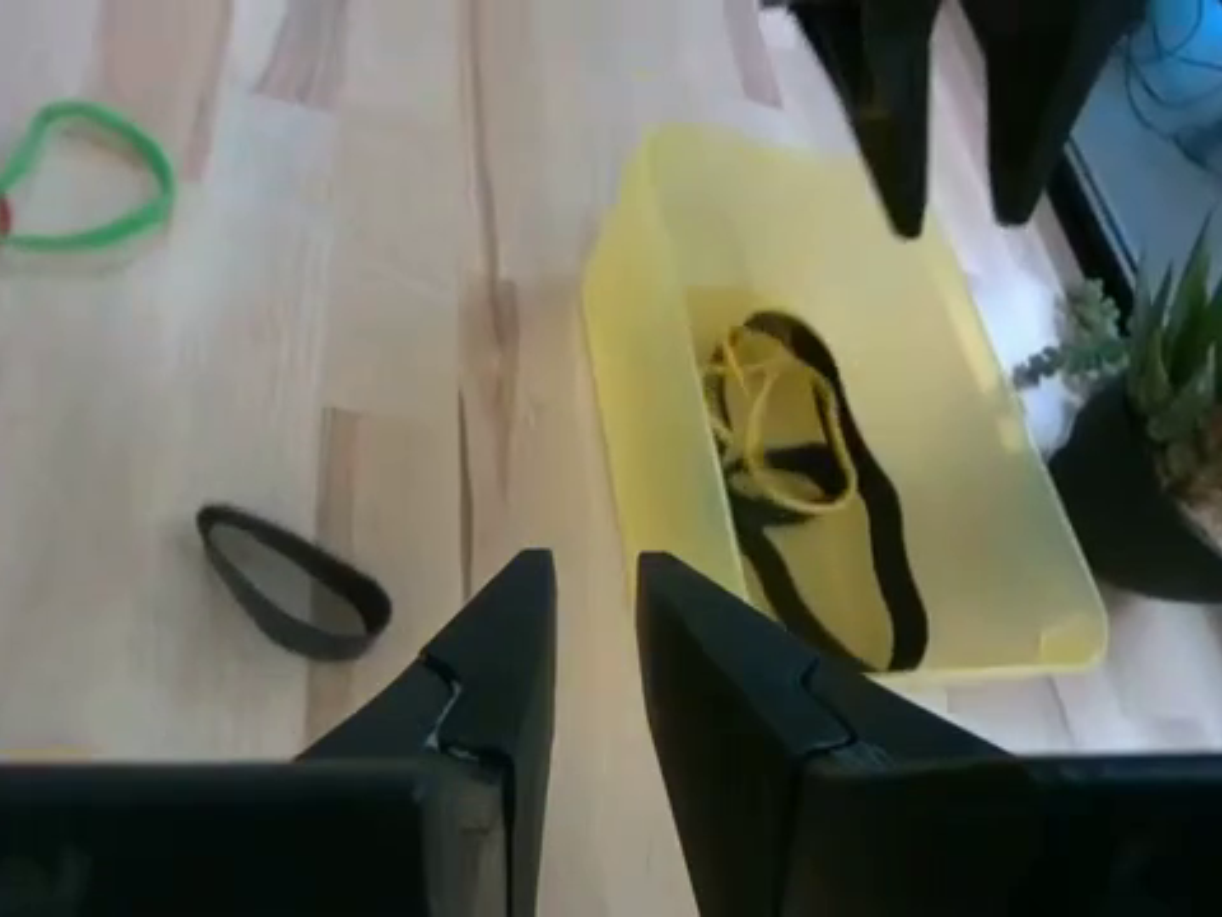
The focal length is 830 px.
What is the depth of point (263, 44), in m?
0.316
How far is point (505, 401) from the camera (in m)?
0.281
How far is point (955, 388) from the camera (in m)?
0.288
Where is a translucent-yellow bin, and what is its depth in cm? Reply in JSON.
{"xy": [747, 230], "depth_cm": 32.0}
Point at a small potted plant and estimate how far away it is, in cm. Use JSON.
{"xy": [1205, 459], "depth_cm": 28.9}
